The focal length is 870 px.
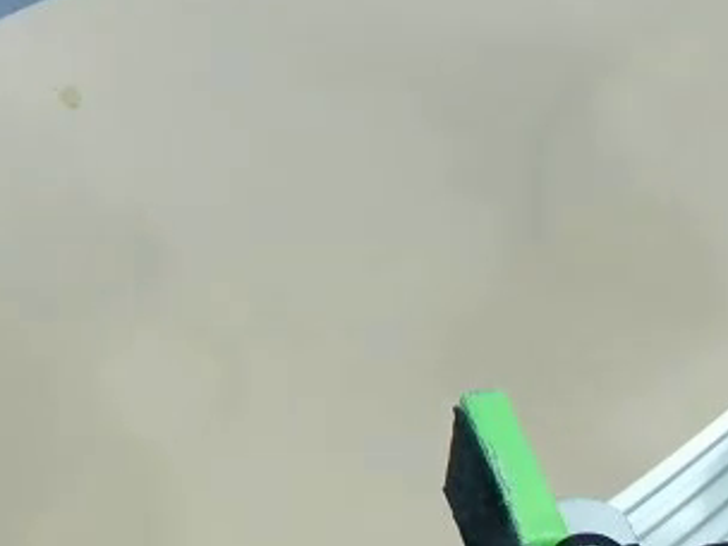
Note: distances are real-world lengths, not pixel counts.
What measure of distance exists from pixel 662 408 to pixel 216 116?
0.44 meters

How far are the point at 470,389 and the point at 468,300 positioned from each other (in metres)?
0.07

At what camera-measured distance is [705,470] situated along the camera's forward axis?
2.732ft

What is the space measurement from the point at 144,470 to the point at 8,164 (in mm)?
271

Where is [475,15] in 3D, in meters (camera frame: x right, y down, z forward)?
(0.106, -0.231, 0.767)

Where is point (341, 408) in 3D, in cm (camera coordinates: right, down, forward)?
(-1.5, 10.2, 65.1)

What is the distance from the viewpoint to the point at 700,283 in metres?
0.73

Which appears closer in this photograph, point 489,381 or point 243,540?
point 243,540

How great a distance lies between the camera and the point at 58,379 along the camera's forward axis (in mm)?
619

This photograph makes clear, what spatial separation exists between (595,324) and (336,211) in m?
0.23

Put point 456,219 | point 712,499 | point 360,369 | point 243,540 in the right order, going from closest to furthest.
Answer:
point 243,540, point 360,369, point 456,219, point 712,499

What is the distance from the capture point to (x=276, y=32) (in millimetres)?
729

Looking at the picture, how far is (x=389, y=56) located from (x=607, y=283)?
26.9 centimetres

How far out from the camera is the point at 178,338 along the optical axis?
25.34 inches

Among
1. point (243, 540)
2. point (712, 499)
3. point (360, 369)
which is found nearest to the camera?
point (243, 540)

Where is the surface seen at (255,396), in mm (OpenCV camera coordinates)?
(-79, 93, 642)

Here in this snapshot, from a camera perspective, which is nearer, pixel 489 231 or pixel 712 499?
pixel 489 231

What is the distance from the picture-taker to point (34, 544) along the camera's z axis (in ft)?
1.91

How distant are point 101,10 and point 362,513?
47.3 cm

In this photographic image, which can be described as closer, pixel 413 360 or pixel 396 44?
pixel 413 360

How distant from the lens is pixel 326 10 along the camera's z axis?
74.3 cm

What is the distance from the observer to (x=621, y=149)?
0.75 metres

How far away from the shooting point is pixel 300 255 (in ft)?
2.22
